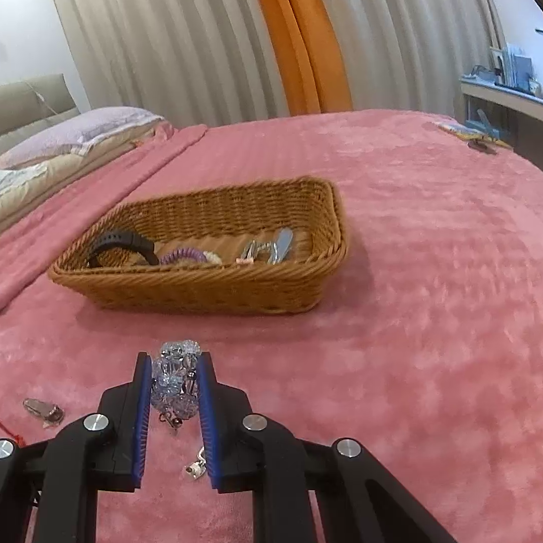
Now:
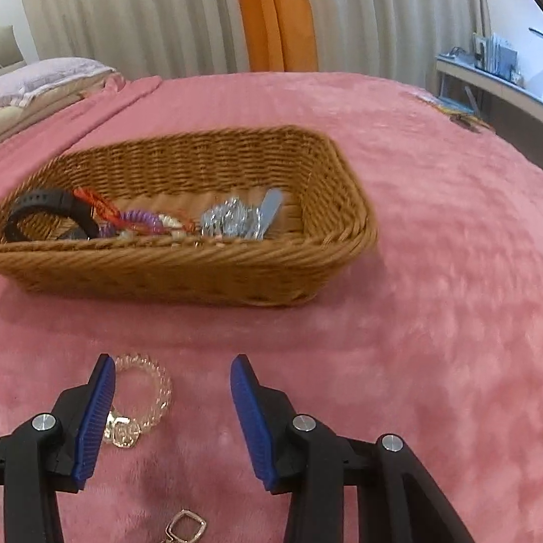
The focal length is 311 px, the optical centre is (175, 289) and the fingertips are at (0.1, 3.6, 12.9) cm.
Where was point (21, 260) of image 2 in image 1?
[104, 281]
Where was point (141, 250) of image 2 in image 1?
[190, 272]
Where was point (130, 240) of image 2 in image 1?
[183, 265]
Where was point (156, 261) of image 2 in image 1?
[198, 279]
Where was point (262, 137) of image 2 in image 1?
[283, 188]
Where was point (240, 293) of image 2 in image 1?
[259, 303]
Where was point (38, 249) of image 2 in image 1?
[118, 272]
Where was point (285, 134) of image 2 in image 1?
[300, 184]
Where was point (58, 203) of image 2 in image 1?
[130, 241]
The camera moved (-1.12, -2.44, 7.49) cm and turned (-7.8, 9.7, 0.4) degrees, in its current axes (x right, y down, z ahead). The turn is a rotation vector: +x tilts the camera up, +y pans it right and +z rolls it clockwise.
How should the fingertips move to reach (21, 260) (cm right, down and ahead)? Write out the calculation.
Match in image 1: (104, 281)
Lens distortion: too large to triangulate
Depth by eye: about 16.6 cm
Right of the camera: about -9.0 cm
Down from the camera: about -1.7 cm
From the fingertips = (right, down, depth) - fingertips = (-9.0, -1.7, 16.6) - (0.1, 3.6, 12.9) = (-9.1, -5.3, 3.7) cm
Between the fingers? no
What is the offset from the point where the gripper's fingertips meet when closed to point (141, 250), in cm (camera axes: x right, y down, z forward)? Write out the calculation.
Match in image 1: (190, 272)
Lens distortion: small
Corrected for the turn = (190, 272) rotated by (7.8, -9.7, -0.4) degrees = (137, 229)
Shift in y = 229 - 250 = -21 px
Pixels from centre = 229 - 289 = -60 px
Depth = (focal length * move down - pixels from centre * move ahead) / shift = (311 * (-2.44) - (-60) * 7.49) / (-21) = (-758.84 - (-449.4)) / (-21) = -309.44 / (-21) = 14.7 cm
Right of the camera = (x - centre x) * depth / focal length = (141 - 175) * 14.7 / 311 = -1.6 cm
Down from the camera = (y - centre y) * depth / focal length = (250 - 289) * 14.7 / 311 = -1.8 cm
From the fingertips = (right, down, depth) - fingertips = (-1.6, -1.8, 14.7) - (0.1, 3.6, 12.9) = (-1.7, -5.4, 1.8) cm
Between the fingers? no
